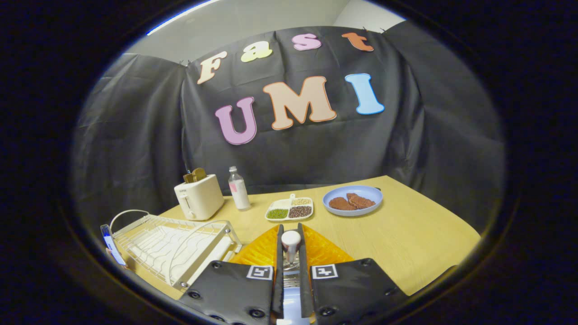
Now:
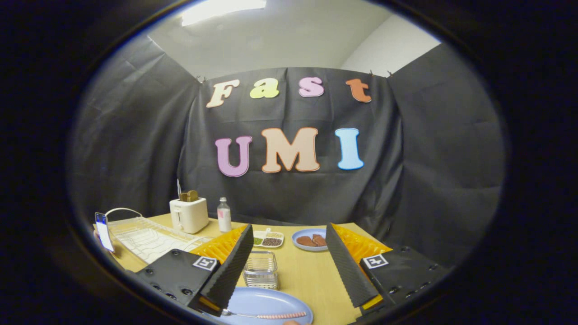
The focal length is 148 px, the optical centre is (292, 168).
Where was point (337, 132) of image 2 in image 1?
[347, 77]
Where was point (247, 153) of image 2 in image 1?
[252, 115]
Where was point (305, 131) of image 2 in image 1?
[311, 80]
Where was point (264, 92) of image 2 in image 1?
[256, 54]
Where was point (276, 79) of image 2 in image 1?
[265, 41]
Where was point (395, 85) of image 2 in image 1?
[392, 40]
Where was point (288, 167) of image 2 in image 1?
[301, 119]
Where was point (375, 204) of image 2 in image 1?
[405, 152]
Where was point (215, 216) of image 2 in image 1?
[229, 193]
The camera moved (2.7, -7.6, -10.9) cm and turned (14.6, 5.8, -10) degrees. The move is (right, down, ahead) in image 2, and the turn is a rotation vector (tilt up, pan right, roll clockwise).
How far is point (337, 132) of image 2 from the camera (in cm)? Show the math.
In image 1: (347, 77)
Lens distortion: too large to triangulate
Depth ≈ 91.0 cm
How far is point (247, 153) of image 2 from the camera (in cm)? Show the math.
In image 1: (252, 115)
Lens distortion: too large to triangulate
Depth ≈ 95.1 cm
